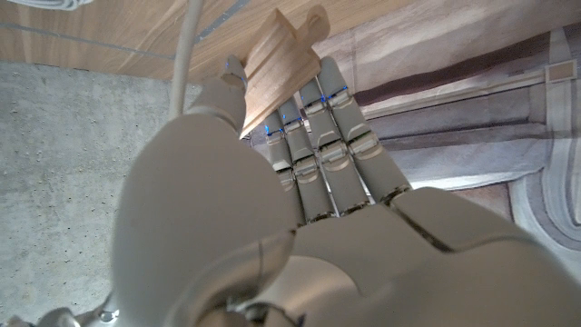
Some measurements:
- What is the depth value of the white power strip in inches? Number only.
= not in the image
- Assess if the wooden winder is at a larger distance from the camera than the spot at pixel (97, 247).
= nope
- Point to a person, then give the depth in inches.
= not visible
